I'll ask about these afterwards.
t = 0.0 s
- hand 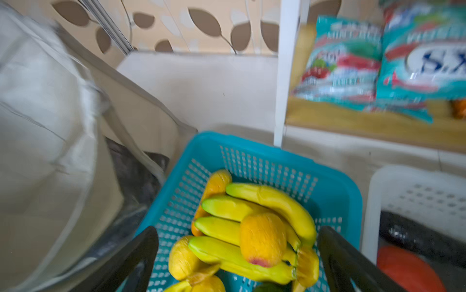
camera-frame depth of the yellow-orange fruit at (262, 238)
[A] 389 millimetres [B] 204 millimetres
[B]
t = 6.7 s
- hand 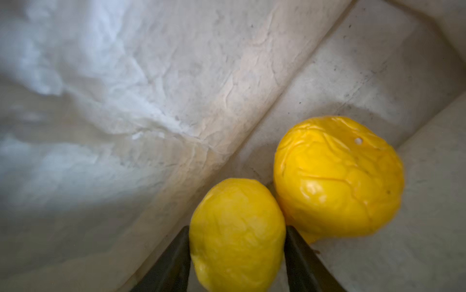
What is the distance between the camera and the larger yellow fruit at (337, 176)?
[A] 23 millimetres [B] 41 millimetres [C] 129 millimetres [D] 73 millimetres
[D]
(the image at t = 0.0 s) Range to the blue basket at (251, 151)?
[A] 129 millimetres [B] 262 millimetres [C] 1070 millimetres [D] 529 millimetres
[B]
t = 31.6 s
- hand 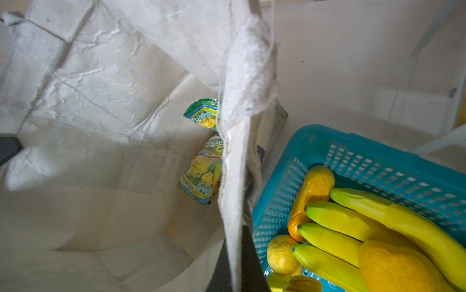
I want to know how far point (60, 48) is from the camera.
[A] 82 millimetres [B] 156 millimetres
[B]
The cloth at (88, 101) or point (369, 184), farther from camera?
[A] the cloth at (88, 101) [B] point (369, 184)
[B]
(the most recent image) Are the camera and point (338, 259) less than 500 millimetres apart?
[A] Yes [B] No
[A]
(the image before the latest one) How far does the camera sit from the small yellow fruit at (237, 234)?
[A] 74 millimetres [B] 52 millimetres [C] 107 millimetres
[A]
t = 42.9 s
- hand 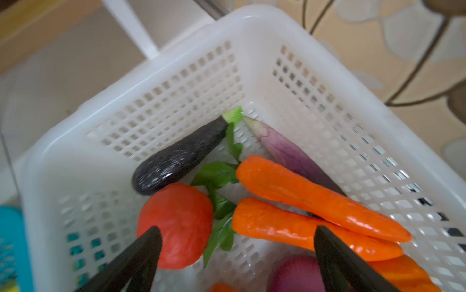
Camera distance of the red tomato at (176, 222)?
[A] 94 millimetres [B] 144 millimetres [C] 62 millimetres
[B]
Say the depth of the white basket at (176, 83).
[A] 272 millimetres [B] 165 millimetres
[B]
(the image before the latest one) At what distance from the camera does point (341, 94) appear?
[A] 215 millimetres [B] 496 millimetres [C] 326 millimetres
[C]
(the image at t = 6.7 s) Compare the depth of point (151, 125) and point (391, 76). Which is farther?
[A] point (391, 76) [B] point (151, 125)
[A]
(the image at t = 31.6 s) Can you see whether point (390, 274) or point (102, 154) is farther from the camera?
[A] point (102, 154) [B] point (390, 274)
[A]
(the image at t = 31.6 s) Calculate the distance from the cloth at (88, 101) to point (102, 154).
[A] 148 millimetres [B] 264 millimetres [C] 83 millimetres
[C]
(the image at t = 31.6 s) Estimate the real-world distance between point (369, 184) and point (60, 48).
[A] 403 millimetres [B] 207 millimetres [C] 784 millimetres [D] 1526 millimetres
[A]
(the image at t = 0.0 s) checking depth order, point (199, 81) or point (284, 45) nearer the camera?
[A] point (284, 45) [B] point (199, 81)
[A]
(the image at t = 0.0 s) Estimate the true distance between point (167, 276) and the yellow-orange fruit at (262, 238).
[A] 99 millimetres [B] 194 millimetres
[B]
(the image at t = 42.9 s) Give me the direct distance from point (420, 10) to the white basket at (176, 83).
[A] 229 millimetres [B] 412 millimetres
[A]
